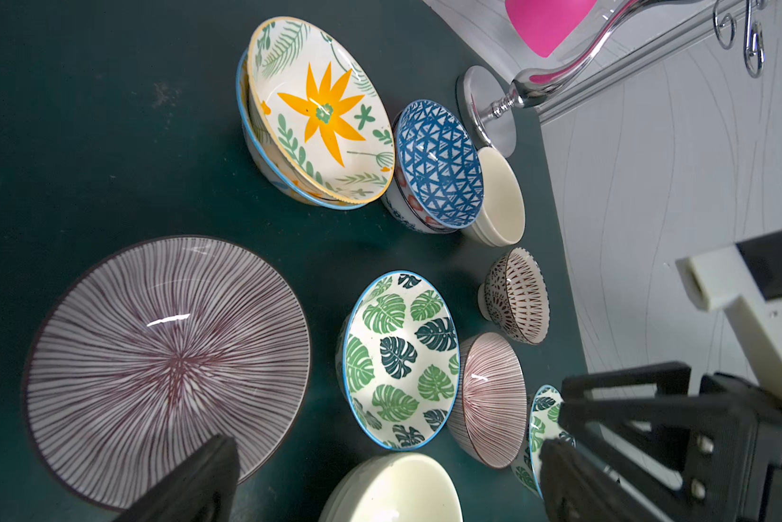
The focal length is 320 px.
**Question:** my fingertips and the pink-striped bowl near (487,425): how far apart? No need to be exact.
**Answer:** 272 millimeters.

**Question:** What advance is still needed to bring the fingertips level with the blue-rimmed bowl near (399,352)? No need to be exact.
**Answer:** 165 millimeters.

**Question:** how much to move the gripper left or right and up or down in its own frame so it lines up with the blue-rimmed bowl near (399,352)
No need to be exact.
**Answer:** 9 millimeters right / 99 millimeters down.

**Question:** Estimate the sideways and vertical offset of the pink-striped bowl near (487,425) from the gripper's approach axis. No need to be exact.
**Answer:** 101 millimeters right / 190 millimeters down.

